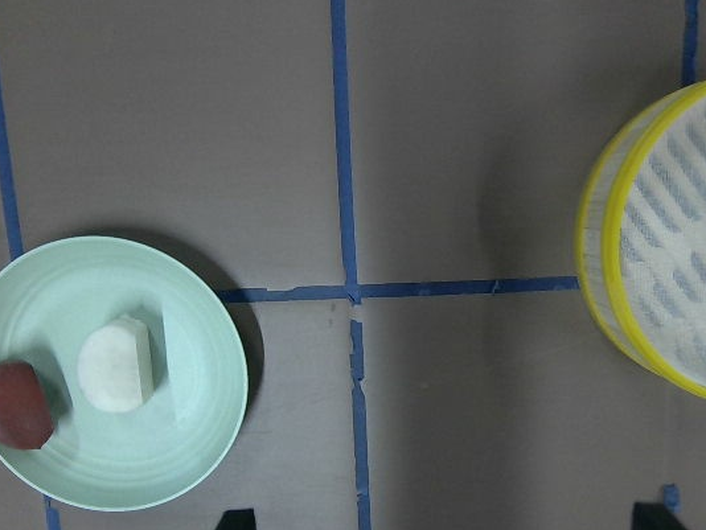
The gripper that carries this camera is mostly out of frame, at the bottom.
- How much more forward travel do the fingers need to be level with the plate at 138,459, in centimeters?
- 29.5 cm
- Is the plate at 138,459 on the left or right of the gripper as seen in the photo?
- left
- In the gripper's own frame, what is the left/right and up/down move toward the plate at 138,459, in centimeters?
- 20.8 cm to the left; 9.5 cm down
